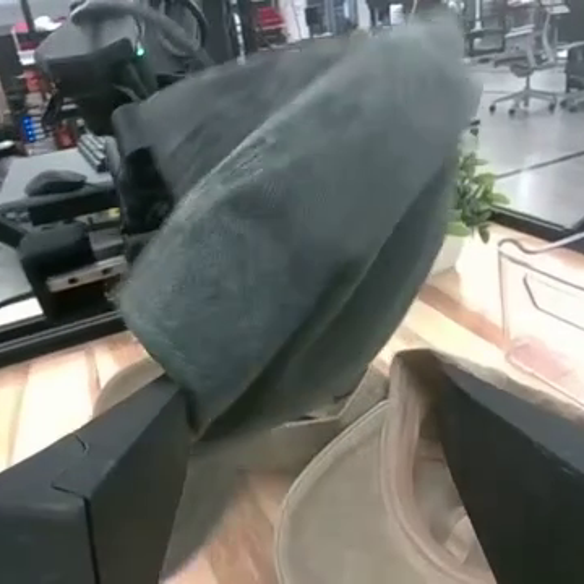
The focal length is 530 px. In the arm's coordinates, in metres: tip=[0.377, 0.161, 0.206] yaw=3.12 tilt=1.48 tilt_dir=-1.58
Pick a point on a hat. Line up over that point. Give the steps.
Hat: at (296, 244)
Going straight down, the gripper lands: below the picture
Offset right in the picture: about -0.001 m
Offset up in the picture: about 0.012 m
Picture right, in the arm's axes = (cos(yaw), sin(yaw)) = (cos(3.12), sin(3.12)) = (-1.000, 0.022)
Picture up, in the arm's axes = (-sin(yaw), cos(yaw)) = (-0.022, -1.000)
Move = offset right * picture right + offset up * picture up = -0.001 * (-1.000, 0.022) + 0.012 * (-0.022, -1.000) = (0.001, -0.012) m
New position = tip + move = (0.377, 0.161) + (0.001, -0.012) = (0.378, 0.149) m
Distance to move = sqrt(0.001^2 + (-0.012)^2) = 0.012 m
Lined up before the move (within 0.02 m)? 0.012 < 0.02, so yes
